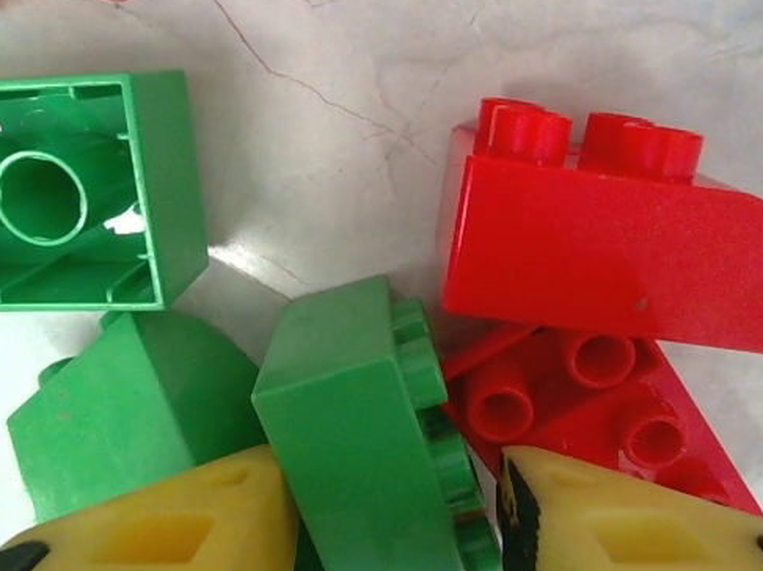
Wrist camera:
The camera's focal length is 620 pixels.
<question>In the photo, does the red lego seen at 597,236 appear to the left of the hand? True or false?</question>
<answer>false</answer>
<question>The green brick seen at 151,403: lateral and vertical shift needed to align the TCP?</question>
<answer>3.5 cm to the left, 1.4 cm up</answer>
<question>State the lateral offset of the green lego seen at 350,388 with respect to the gripper tips.</question>
<answer>0.6 cm to the left</answer>
<question>What's the vertical misalignment between the gripper heading and the red lego seen at 597,236, seen in the wrist cam?</question>
<answer>4.2 cm up</answer>
<question>In the wrist camera image, does the gripper need to move up or down to point straight at the green lego seen at 350,388?</question>
<answer>up</answer>
